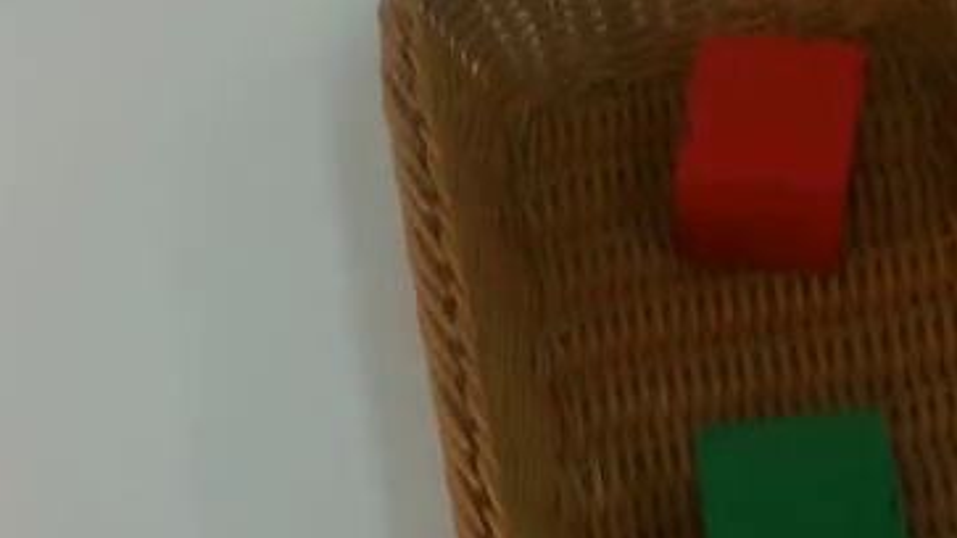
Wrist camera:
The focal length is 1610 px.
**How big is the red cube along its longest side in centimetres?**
6.7cm

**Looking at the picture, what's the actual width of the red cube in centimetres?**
4.7cm

